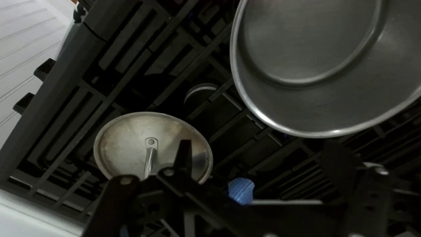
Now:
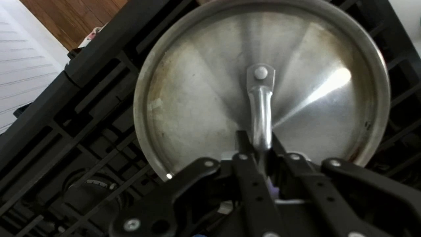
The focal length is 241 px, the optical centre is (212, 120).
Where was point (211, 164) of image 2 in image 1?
on the gripper
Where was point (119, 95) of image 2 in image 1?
[149, 46]
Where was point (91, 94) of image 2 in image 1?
[116, 47]
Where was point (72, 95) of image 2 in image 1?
[98, 50]
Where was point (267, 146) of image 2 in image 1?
moved
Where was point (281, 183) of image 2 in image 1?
on the gripper
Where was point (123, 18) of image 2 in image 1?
out of view
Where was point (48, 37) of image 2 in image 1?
out of view
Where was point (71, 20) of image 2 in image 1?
out of view
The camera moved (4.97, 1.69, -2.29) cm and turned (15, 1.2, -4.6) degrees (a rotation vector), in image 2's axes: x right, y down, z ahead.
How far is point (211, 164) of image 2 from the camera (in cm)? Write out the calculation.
Match in image 1: it moves with the camera, so can't triangulate
Estimated depth ~ 11.9 cm
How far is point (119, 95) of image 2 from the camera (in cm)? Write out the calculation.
Match in image 1: (149, 46)
Lens distortion: small
Without the rotation = (149, 46) rotated by (-15, -1.2, 4.6) degrees = (150, 106)
Disparity in x = 150 - 119 = 31 px
Pixels from centre = 150 - 212 = -62 px
Depth = (focal length * move right - pixels from centre * move ahead) / disparity = (241 * 4.97 - (-62) * (-2.29)) / 31 = (1197.77 - 141.98) / 31 = 1055.79 / 31 = 34.1 cm
